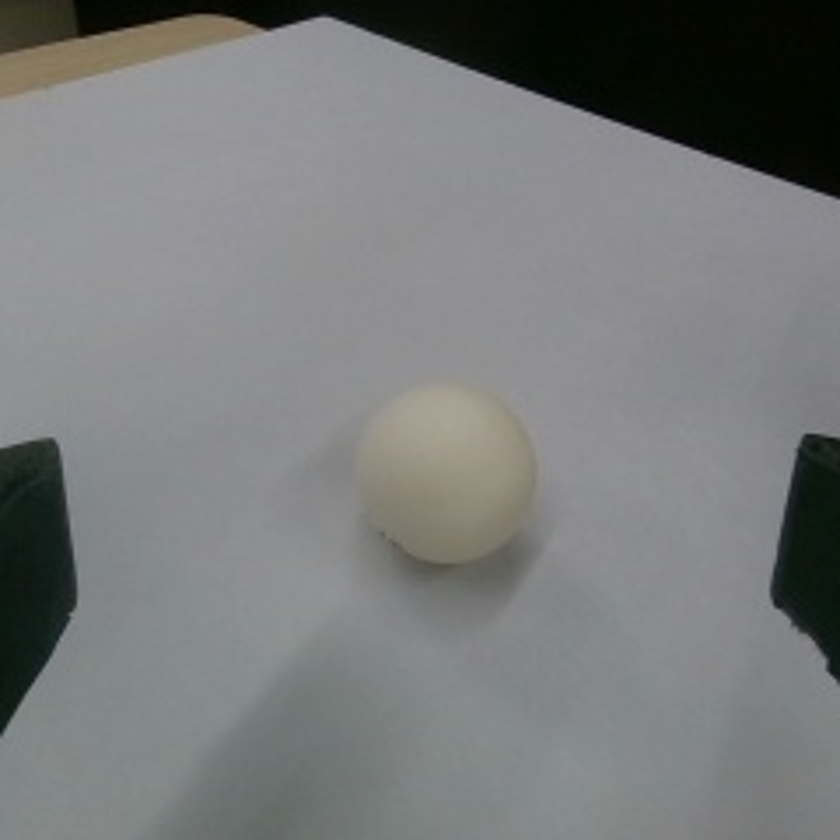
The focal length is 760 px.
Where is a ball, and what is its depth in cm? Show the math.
Position in the image: (446, 474)
Endpoints: (355, 474), (537, 474)
Apparent size = 537 - 355 = 182 px
Real size ~ 3.9 cm
Depth = focal length * real size / apparent size = 760 * 3.9 / 182 = 16.3 cm
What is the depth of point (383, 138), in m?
0.351
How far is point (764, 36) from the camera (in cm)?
61.6
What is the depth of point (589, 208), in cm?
32.2
